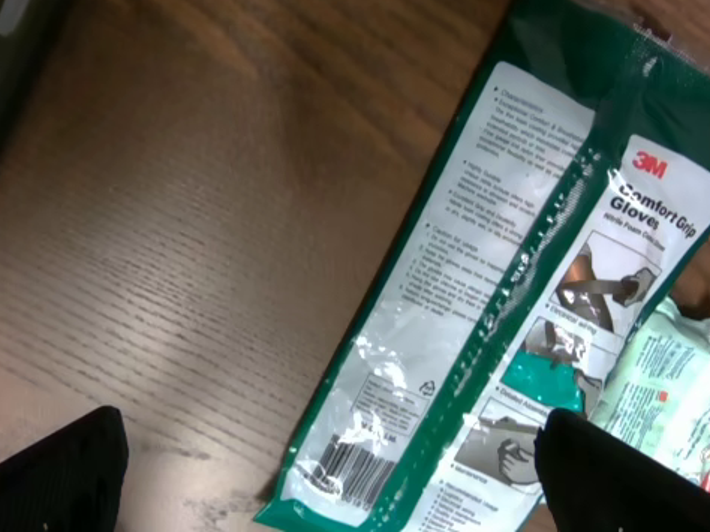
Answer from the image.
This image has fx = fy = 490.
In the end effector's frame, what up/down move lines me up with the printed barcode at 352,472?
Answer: You'd move 0.136 metres down.
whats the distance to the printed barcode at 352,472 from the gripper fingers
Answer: Estimated at 0.173 metres.
